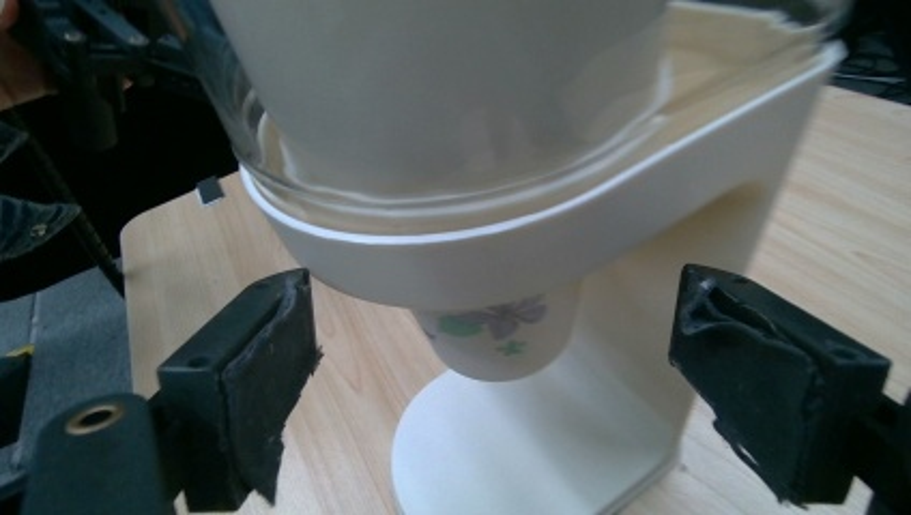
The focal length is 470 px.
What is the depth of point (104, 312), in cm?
127.6
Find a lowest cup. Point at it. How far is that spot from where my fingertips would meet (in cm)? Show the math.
Where the fingertips would meet: pixel (491, 284), depth ≈ 11.2 cm
Lowest cup: pixel (495, 340), depth ≈ 12.8 cm
Ahead = object depth − fingertip depth = 12.8 − 11.2 = 1.6 cm
Right of the fingertips ≈ 0.2 cm
Down from the fingertips ≈ 1.6 cm
Total distance = √(ahead² + right² + down²) = √(1.6² + 0.2² + 1.6²) = 2.3 cm
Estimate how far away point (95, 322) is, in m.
1.253
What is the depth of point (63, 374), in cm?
113.6
